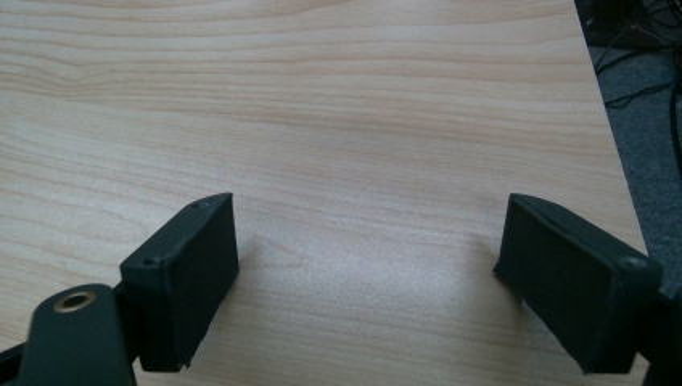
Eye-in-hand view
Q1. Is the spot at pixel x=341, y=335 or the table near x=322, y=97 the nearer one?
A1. That would be the spot at pixel x=341, y=335.

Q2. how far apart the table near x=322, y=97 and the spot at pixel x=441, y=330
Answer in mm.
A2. Somewhere around 92 mm.

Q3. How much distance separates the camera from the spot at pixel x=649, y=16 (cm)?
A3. Its depth is about 130.9 cm.

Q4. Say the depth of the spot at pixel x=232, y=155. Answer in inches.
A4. I'd say 4.9 in.

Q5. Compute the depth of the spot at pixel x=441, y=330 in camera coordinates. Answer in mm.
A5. It's roughly 96 mm from the lens.

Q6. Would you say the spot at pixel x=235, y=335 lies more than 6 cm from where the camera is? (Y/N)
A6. Y

